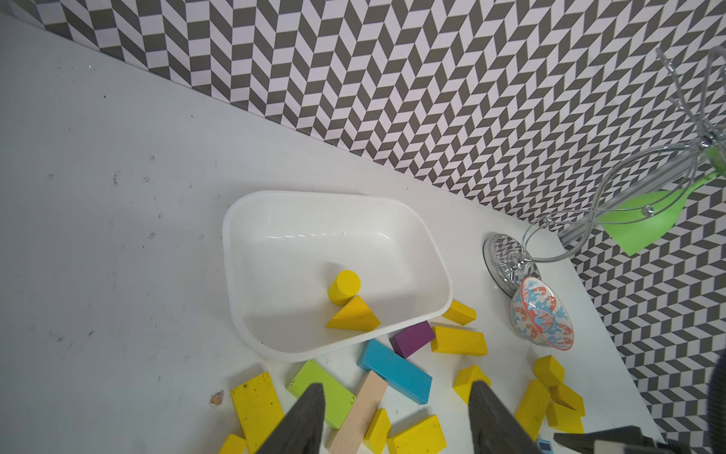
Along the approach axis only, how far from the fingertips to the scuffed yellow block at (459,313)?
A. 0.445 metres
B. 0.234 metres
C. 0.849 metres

B

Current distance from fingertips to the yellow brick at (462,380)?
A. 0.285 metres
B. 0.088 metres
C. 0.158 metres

A

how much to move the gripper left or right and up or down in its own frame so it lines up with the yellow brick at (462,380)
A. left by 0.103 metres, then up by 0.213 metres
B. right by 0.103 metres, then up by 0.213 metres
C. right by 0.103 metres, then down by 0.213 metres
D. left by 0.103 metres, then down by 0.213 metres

C

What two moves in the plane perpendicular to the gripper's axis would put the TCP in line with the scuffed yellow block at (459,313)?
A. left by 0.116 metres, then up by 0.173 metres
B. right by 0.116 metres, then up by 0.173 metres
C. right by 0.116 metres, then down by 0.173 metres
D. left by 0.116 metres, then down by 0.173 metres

C

